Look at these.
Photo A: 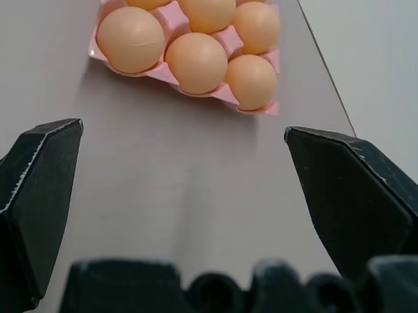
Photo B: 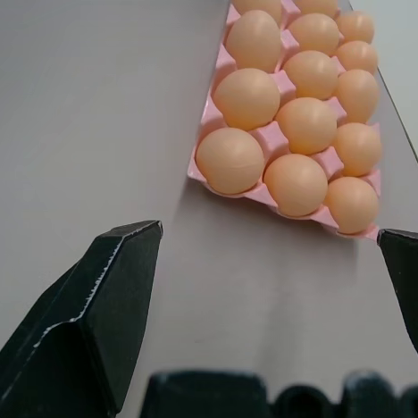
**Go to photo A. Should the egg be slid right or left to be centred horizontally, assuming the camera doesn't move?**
right

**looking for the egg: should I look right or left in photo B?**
right

